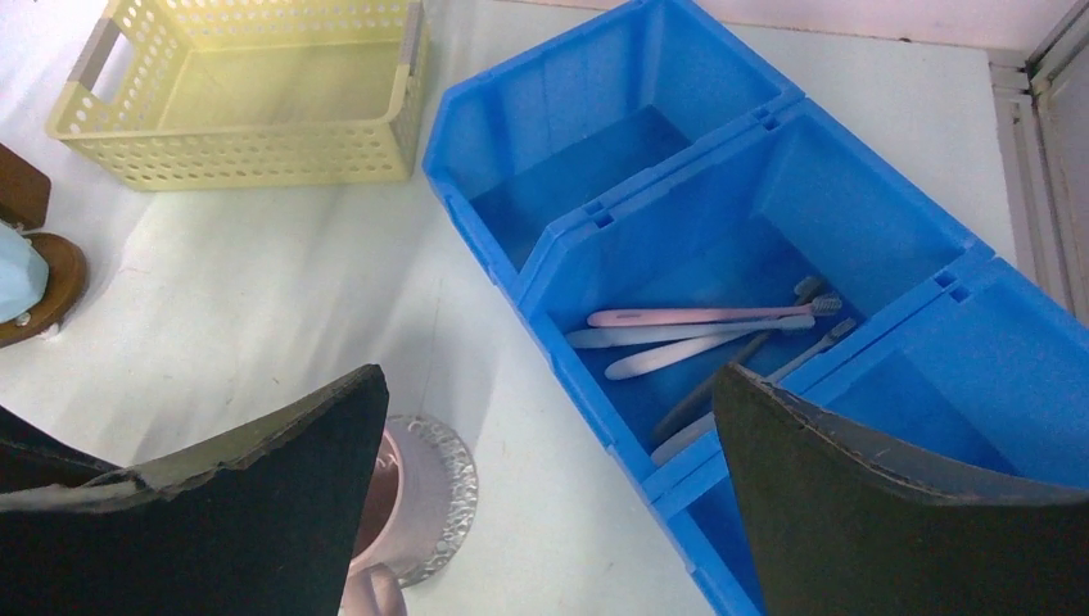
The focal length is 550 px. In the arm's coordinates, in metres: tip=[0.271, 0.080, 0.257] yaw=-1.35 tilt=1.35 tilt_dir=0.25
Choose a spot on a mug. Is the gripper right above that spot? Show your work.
Mug: at (402, 522)
Spot straight below the gripper: (585, 500)
Gap right in the picture ≈ -0.096 m
Gap up in the picture ≈ -0.022 m
Picture right, in the arm's axes = (cos(yaw), sin(yaw)) = (cos(-1.35), sin(-1.35)) = (0.219, -0.976)
Picture up, in the arm's axes = (-sin(yaw), cos(yaw)) = (0.976, 0.219)
Move = gap right · picture right + gap up · picture up = -0.096 · (0.219, -0.976) + (-0.022) · (0.976, 0.219) = (-0.042, 0.089) m
Target = tip + move = (0.271, 0.080) + (-0.042, 0.089) = (0.229, 0.169) m
Distance to move = √((-0.042)² + 0.089²) = 0.098 m
Lined up (within 0.02 m)? 0.098 ≥ 0.02, so no
